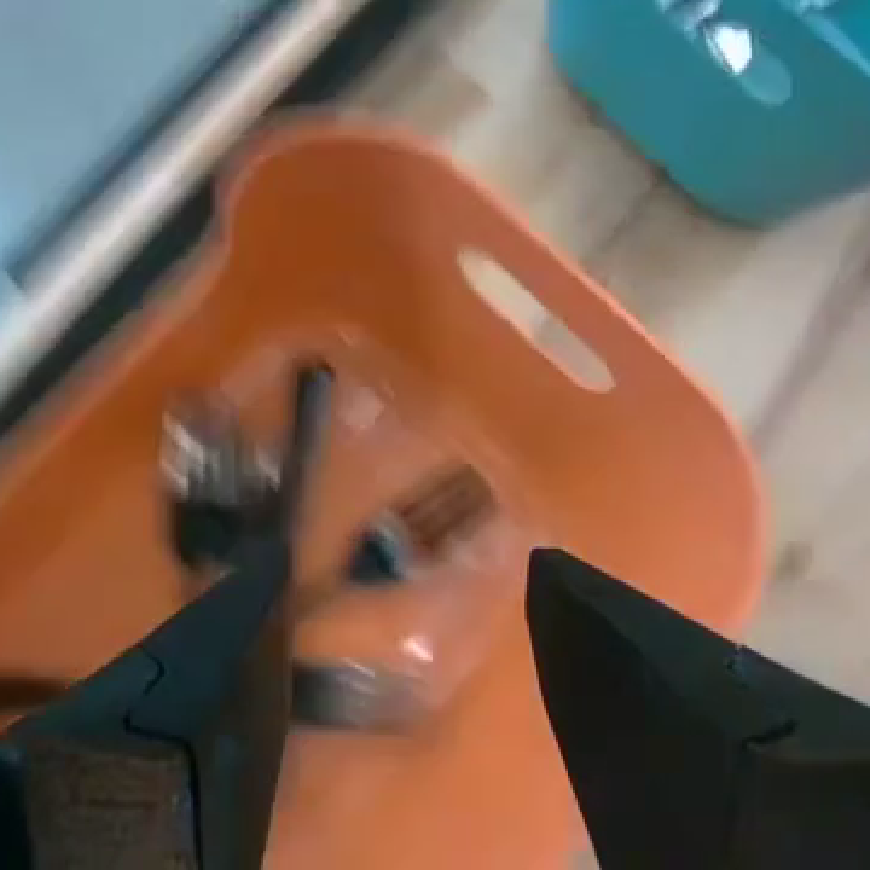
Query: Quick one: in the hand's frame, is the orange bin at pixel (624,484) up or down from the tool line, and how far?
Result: down by 4.9cm
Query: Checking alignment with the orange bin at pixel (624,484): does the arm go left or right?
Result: right
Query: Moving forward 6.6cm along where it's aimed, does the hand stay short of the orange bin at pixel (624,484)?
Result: yes
